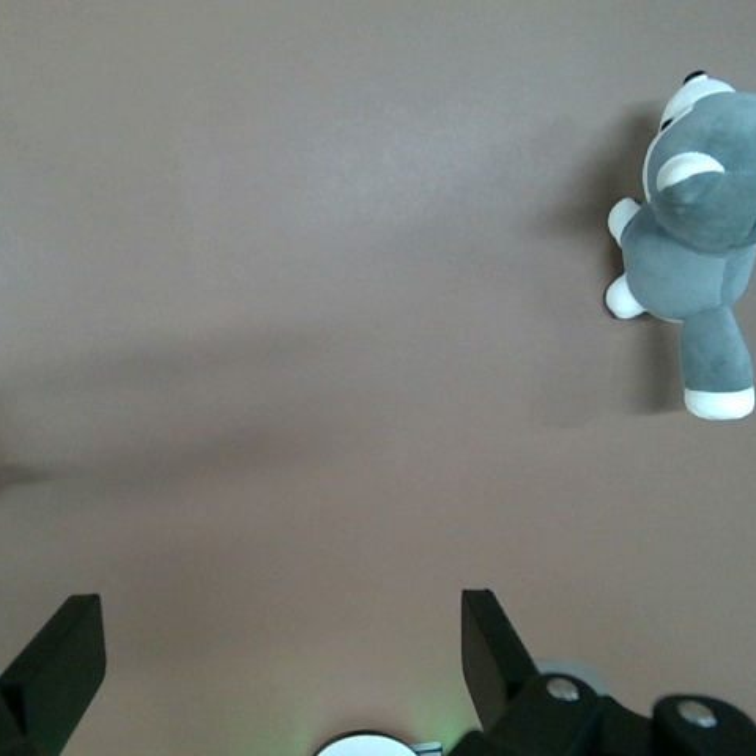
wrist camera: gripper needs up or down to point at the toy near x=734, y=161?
Up

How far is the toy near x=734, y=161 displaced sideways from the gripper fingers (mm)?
Right 299 millimetres

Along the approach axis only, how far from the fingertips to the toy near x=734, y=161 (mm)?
Approx. 275 millimetres

